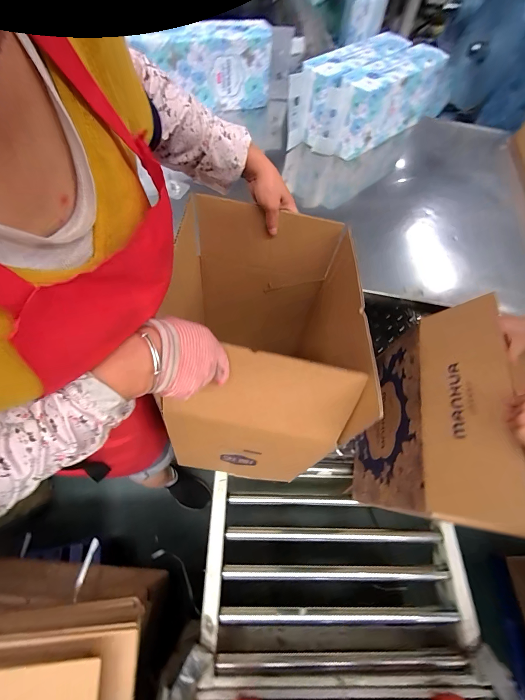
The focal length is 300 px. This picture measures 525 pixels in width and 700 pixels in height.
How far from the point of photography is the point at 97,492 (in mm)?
1198

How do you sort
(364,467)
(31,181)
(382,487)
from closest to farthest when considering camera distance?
(31,181) → (382,487) → (364,467)

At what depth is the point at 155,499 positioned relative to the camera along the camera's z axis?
1.258 m

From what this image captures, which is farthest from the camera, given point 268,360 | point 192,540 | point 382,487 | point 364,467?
point 192,540

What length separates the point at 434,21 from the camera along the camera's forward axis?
71.97 inches

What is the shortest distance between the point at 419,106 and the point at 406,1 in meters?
1.528

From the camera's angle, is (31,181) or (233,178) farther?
(233,178)

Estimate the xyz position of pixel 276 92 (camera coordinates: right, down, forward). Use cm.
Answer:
(4.0, -72.8, 85.2)

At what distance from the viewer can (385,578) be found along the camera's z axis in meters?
0.719

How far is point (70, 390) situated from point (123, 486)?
47.28 inches

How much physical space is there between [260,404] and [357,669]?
67.5 centimetres

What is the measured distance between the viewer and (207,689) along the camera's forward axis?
1.915ft

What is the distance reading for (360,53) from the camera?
698 millimetres

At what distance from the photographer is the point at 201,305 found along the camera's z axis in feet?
2.455

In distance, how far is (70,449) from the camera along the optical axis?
10.46 inches

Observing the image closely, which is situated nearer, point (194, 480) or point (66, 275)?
point (66, 275)

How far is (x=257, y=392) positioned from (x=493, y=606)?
1321 mm

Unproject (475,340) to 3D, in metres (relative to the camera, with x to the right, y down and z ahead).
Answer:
(0.384, -0.018, 0.542)

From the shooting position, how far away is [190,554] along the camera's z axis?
3.783 ft

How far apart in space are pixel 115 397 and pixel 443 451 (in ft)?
1.554

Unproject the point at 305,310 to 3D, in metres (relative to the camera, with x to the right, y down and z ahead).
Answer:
(0.092, -0.084, 0.641)

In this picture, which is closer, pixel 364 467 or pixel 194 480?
pixel 364 467

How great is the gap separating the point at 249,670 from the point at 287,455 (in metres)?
0.511
